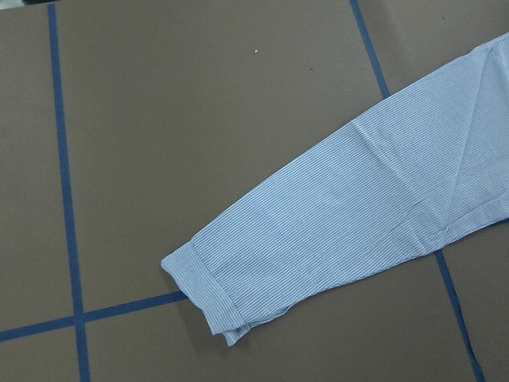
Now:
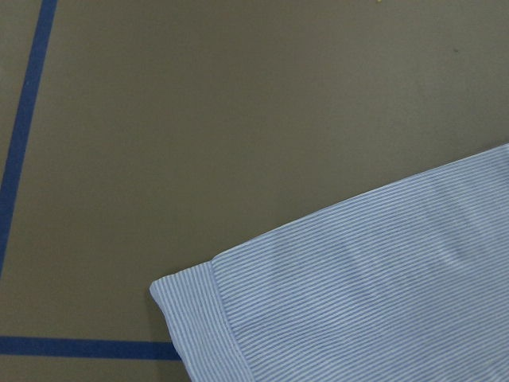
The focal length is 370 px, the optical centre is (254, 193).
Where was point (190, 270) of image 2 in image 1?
[180, 249]
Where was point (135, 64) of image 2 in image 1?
[115, 143]
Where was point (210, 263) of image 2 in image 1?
[190, 242]
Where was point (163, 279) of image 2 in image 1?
[166, 257]
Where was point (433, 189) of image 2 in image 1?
[311, 161]
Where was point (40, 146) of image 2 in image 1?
[77, 206]
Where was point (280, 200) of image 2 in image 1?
[220, 196]
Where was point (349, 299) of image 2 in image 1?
[273, 240]
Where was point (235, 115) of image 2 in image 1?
[181, 154]
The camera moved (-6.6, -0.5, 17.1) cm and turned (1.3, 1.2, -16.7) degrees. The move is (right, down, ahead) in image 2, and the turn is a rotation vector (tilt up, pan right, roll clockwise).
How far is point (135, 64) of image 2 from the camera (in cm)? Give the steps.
In image 1: (115, 143)
Lens distortion: small
Without the rotation = (115, 143) rotated by (-1.3, -1.2, 16.7) degrees = (126, 112)
Parallax in y = 112 - 64 = 48 px
Pixels from centre = 112 - 193 = -81 px
Depth = (focal length * move down - pixels from centre * move ahead) / parallax = (370 * (-0.5) - (-81) * 17.1) / 48 = (-185 - (-1385.1)) / 48 = 1200.1 / 48 = 25.0 cm
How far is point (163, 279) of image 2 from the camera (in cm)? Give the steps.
In image 1: (166, 257)
Lens distortion: small
Without the rotation = (166, 257) rotated by (-1.3, -1.2, 16.7) degrees = (141, 237)
Parallax in y = 237 - 279 = -42 px
Pixels from centre = 237 - 193 = 44 px
Depth = (focal length * move down - pixels from centre * move ahead) / parallax = (370 * (-0.5) - 44 * 17.1) / (-42) = (-185 - 752.4) / (-42) = -937.4 / (-42) = 22.3 cm
